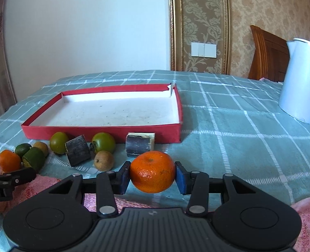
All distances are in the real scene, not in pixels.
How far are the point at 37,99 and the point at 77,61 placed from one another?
0.507 meters

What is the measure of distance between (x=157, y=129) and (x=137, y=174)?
104 millimetres

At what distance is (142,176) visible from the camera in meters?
0.115

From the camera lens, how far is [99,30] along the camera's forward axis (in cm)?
76.5

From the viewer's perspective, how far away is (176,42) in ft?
2.570

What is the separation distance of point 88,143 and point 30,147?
10.5cm

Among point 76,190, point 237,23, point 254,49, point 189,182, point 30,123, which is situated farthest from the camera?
point 254,49

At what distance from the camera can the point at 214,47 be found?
0.824m

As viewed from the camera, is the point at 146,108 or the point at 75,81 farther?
the point at 75,81

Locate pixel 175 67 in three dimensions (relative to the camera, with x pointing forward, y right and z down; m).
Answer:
(0.862, 0.123, -0.348)

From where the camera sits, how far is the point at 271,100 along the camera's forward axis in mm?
393

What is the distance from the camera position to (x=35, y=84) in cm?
84.7

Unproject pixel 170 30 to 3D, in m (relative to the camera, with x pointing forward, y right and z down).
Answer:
(0.751, 0.088, -0.542)

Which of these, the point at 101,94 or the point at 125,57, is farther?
the point at 125,57

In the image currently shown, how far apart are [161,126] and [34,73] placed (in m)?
1.131

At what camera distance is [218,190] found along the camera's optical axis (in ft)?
0.276

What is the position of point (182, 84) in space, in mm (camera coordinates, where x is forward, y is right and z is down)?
(486, 91, -137)

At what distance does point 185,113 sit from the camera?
0.317 m

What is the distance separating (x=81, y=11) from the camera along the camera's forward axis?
674mm

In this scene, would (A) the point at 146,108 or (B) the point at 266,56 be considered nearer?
(A) the point at 146,108

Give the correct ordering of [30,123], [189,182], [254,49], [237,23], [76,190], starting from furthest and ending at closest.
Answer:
1. [254,49]
2. [237,23]
3. [30,123]
4. [189,182]
5. [76,190]

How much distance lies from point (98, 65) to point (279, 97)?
38.76 inches

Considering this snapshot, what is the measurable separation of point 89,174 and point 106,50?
0.876 m
